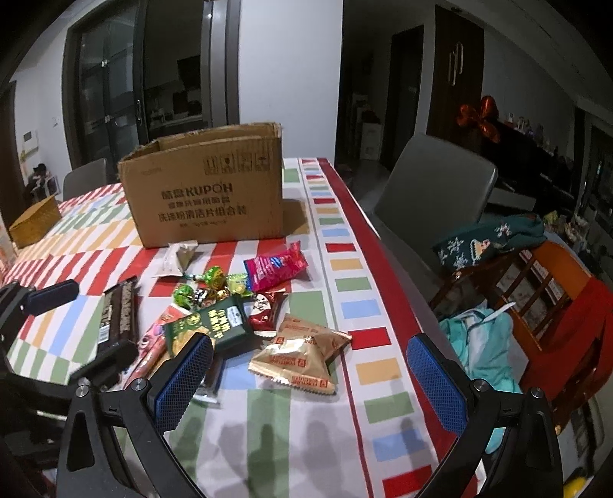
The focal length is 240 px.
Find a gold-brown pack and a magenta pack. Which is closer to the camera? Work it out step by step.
Gold-brown pack: pixel (302, 353), depth ≈ 16.7 cm
Magenta pack: pixel (276, 264), depth ≈ 25.9 cm
Depths: 16.7 < 25.9
Closer: gold-brown pack
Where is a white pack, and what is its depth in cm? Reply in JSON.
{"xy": [178, 259], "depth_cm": 27.0}
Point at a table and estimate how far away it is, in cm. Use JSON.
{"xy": [268, 440], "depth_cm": 14.2}
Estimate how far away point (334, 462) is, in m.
0.13
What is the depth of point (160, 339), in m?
0.19
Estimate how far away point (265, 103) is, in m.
1.14
